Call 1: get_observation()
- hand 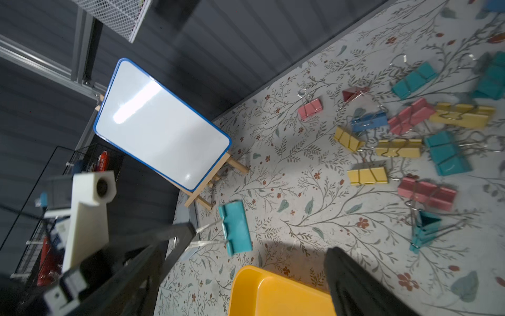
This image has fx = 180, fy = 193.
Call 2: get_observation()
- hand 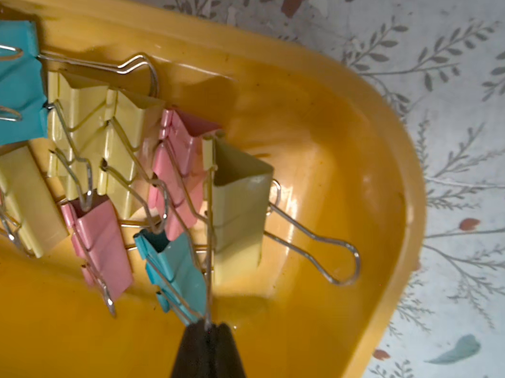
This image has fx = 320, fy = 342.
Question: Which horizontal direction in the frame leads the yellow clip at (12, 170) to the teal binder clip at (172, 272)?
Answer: right

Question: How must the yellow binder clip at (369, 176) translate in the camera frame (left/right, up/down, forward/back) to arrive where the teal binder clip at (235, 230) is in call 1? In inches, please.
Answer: left 8.2 inches; down 1.7 inches; back 3.7 inches

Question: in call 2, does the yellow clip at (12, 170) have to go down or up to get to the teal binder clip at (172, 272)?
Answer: down

